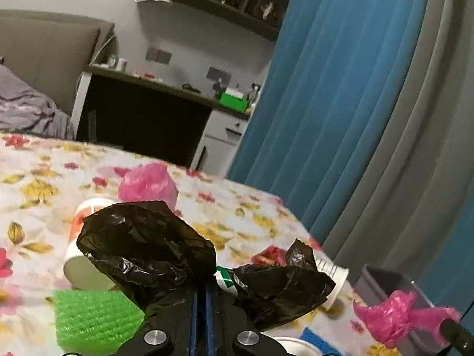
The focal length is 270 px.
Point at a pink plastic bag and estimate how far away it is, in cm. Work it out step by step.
Location: (146, 182)
Edges: (123, 178), (176, 188)
Apparent span = sqrt((176 - 123)^2 + (188 - 178)^2) = 54 px
True span: about 6.8 cm
Depth = focal length * true span / apparent span = 270 * 6.8 / 54 = 34.0 cm
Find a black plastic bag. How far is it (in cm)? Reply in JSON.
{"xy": [141, 245], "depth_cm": 10.0}
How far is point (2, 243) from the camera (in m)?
0.243
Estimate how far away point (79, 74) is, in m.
1.333
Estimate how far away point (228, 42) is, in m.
1.679
